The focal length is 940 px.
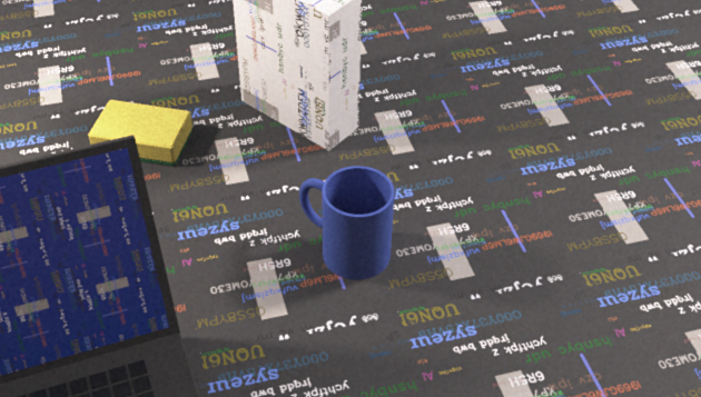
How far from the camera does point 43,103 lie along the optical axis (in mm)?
1210

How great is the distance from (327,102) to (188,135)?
186 mm

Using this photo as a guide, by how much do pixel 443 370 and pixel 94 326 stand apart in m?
0.34

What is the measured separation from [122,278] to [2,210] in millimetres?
130

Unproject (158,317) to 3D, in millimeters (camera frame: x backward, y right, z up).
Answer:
(-927, -190, -118)

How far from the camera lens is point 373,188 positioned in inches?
39.55

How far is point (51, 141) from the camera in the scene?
1.16m

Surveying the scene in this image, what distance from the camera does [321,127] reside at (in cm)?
113.6

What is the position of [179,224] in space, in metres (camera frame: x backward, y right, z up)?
(-1.063, -0.194, -0.029)

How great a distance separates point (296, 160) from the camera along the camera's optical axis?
44.88 inches

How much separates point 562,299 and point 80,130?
62.0cm

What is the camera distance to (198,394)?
2.927 ft

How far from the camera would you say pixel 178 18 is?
1.35 meters

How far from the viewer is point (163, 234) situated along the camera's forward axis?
1.05m
